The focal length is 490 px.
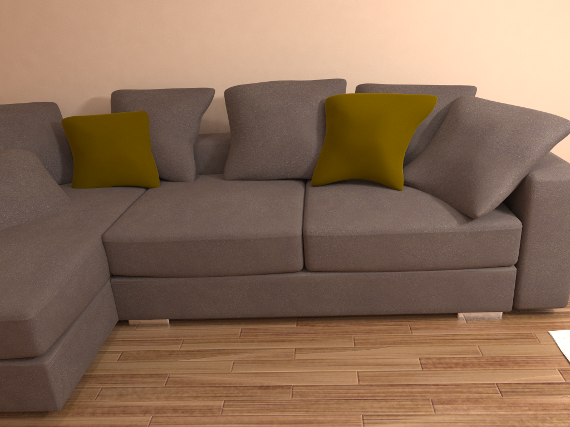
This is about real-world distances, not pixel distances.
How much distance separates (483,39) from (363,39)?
31.6 inches

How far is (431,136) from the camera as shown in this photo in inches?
111

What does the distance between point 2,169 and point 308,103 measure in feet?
5.65

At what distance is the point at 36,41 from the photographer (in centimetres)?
350

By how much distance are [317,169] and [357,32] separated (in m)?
1.13

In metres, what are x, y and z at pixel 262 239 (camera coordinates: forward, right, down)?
(2.37, -0.11, 0.13)

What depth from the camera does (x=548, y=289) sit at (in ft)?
7.85

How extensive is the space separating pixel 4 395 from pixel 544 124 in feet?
8.55

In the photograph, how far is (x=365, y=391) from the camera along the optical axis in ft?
6.85

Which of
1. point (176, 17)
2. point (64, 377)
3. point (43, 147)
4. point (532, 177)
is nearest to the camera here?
point (64, 377)

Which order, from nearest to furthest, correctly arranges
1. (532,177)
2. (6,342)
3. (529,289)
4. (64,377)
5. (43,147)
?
1. (6,342)
2. (64,377)
3. (532,177)
4. (529,289)
5. (43,147)

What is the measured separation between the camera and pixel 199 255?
242 centimetres

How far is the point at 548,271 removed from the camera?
2355mm

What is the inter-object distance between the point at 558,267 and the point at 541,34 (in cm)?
178

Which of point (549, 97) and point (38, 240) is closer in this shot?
point (38, 240)

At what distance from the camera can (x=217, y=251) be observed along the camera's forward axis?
2409 millimetres

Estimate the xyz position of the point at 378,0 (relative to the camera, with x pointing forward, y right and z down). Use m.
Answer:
(3.27, 0.62, -1.41)

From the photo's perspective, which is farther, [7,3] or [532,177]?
[7,3]

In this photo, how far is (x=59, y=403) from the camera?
2.02m

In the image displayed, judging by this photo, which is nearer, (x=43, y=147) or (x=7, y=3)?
(x=43, y=147)

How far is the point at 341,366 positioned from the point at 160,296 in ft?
3.23

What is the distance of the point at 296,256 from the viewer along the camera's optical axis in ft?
7.88

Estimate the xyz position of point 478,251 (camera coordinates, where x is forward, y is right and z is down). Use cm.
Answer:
(233, 91, 18)
